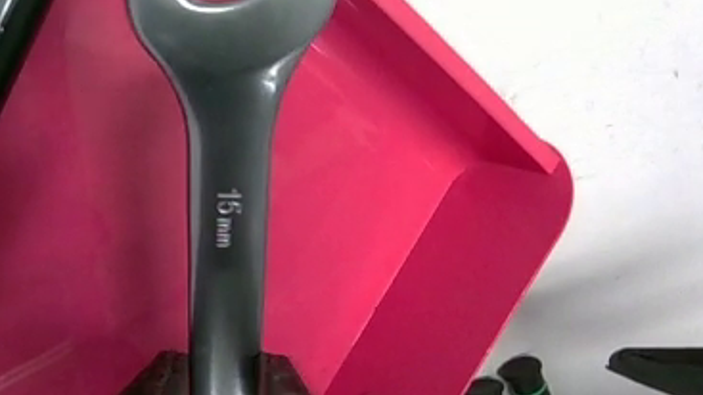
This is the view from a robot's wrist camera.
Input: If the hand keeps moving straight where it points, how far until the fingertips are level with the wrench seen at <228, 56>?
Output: Around 2.3 centimetres
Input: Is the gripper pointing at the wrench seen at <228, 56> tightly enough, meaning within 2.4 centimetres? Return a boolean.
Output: False
